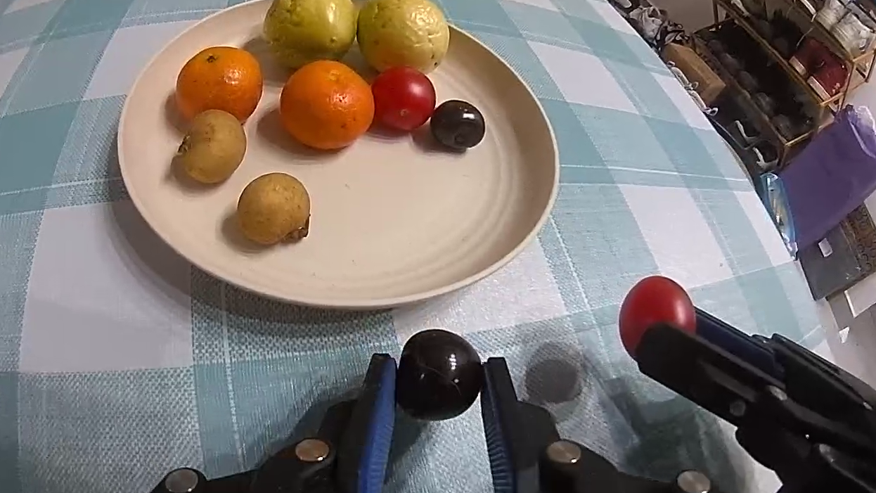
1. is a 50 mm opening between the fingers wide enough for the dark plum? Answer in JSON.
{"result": true}
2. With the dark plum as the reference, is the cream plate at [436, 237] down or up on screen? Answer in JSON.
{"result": "down"}
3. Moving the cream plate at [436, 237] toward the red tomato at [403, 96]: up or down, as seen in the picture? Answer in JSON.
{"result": "up"}
